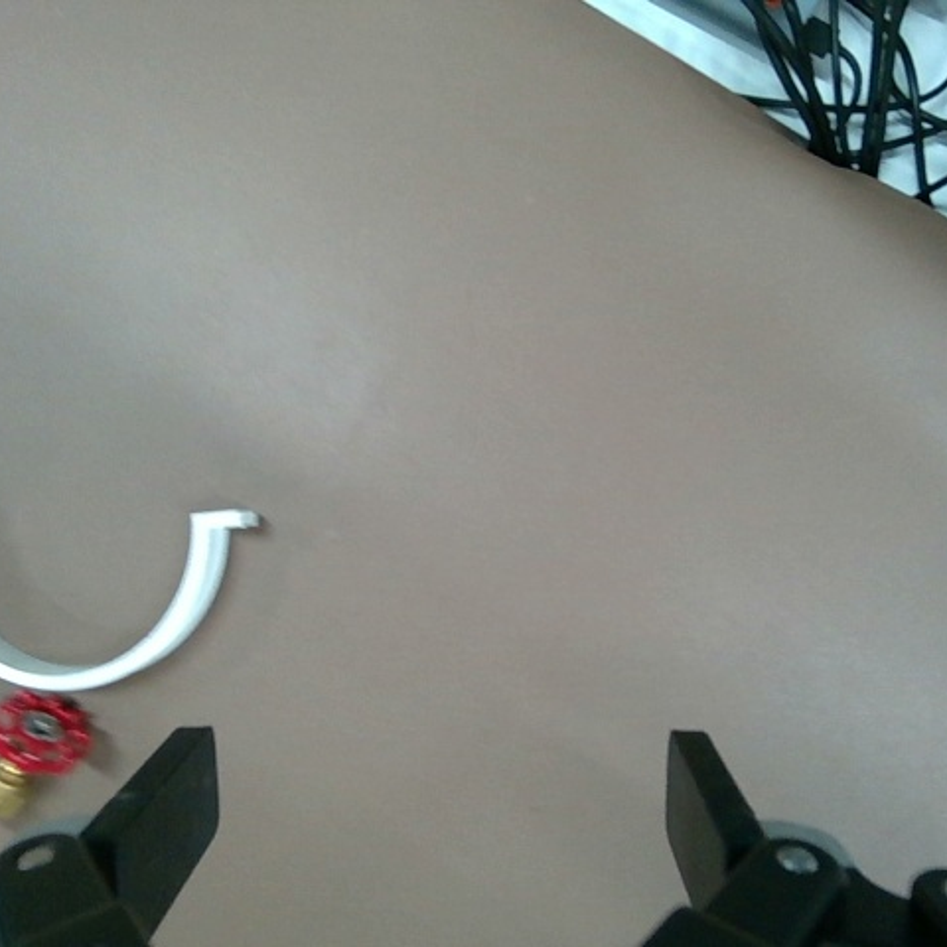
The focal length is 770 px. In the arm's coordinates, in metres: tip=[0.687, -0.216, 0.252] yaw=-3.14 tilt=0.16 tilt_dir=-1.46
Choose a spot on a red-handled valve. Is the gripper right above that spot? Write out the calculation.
Red-handled valve: pixel (22, 750)
Where the gripper would land: (481, 629)
Error right in the image ~ -0.229 m
Error up in the image ~ -0.053 m
Image right, in the arm's axes = (cos(yaw), sin(yaw)) = (cos(-3.14), sin(-3.14)) = (-1.000, -0.002)
Image up, in the arm's axes = (-sin(yaw), cos(yaw)) = (0.002, -1.000)
Move = error right * image right + error up * image up = -0.229 * (-1.000, -0.002) + (-0.053) * (0.002, -1.000) = (0.229, 0.053) m
New position = tip + move = (0.687, -0.216) + (0.229, 0.053) = (0.916, -0.163) m
Distance to move = sqrt(0.229**2 + 0.053**2) = 0.235 m
Lined up (within 0.02 m)? 0.235 >= 0.02, so no
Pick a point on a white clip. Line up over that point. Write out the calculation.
White clip: pixel (75, 675)
Where the gripper would land: (481, 629)
Error right in the image ~ -0.216 m
Error up in the image ~ -0.020 m
Image right, in the arm's axes = (cos(yaw), sin(yaw)) = (cos(-3.14), sin(-3.14)) = (-1.000, -0.002)
Image up, in the arm's axes = (-sin(yaw), cos(yaw)) = (0.002, -1.000)
Move = error right * image right + error up * image up = -0.216 * (-1.000, -0.002) + (-0.020) * (0.002, -1.000) = (0.216, 0.020) m
New position = tip + move = (0.687, -0.216) + (0.216, 0.020) = (0.903, -0.196) m
Distance to move = sqrt(0.216**2 + 0.020**2) = 0.217 m
Lined up before moving (within 0.02 m)? 0.217 >= 0.02, so no
